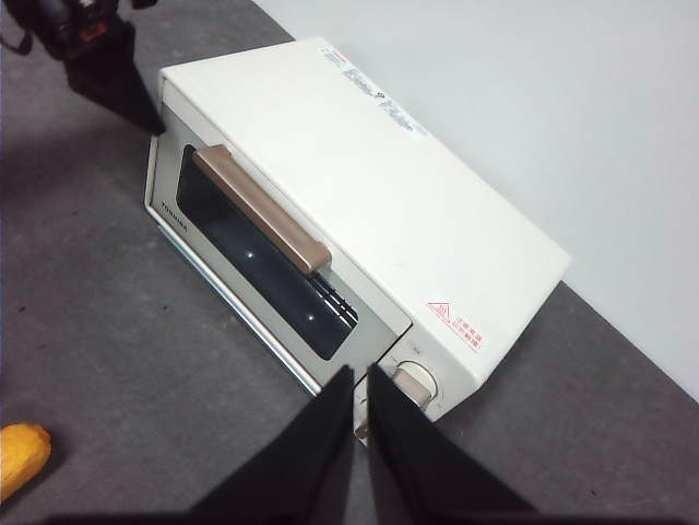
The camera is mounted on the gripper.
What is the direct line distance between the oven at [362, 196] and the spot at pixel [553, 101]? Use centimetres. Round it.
41 centimeters
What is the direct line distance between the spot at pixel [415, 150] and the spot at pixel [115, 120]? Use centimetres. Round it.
40 centimeters
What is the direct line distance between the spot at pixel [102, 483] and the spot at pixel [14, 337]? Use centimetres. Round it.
15 centimeters
